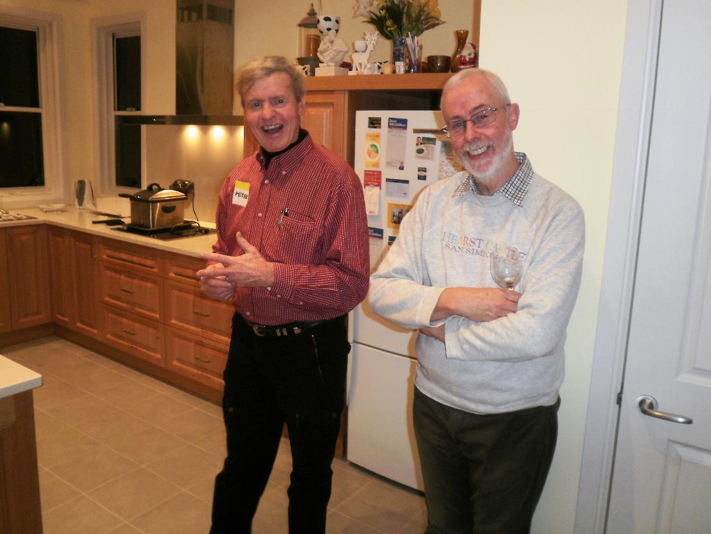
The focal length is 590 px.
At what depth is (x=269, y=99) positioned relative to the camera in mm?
1724

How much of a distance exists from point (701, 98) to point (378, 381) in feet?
5.66

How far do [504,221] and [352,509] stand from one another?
1661mm

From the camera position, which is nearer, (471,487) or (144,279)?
(471,487)

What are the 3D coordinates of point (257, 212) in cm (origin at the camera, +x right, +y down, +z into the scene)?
(-31, -17, 182)

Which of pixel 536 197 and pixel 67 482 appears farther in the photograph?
pixel 67 482

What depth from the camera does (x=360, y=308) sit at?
8.81ft

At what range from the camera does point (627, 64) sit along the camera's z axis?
4.75 ft

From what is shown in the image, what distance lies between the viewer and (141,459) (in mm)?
2838

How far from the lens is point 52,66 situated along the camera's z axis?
4.64m

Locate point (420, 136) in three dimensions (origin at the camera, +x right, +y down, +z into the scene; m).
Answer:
(0.27, -0.54, 2.42)

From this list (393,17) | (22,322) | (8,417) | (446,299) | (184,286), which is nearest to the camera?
(446,299)

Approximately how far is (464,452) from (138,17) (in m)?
4.21

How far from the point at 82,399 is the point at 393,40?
8.72 feet

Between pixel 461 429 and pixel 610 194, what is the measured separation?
2.32 feet

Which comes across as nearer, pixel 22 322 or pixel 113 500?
pixel 113 500

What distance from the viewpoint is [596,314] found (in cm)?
159

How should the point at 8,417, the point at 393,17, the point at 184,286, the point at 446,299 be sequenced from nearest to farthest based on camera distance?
the point at 446,299 < the point at 8,417 < the point at 393,17 < the point at 184,286

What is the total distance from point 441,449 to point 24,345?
3.81 meters

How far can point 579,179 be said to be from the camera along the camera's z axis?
1.57 metres

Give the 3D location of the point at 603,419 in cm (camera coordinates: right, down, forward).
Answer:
(67, 41, 162)

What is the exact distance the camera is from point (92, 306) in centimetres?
404

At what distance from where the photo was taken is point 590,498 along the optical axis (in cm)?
167
